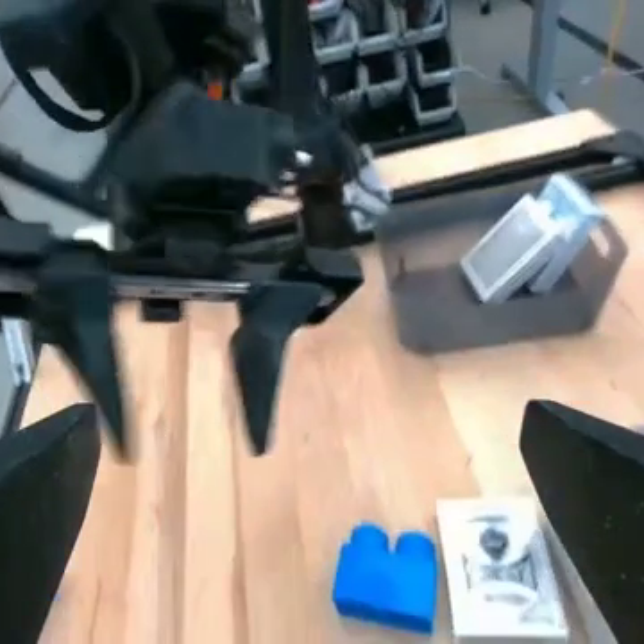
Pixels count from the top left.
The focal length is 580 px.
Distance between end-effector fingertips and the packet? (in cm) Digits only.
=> 33.9
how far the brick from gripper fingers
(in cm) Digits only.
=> 31.8
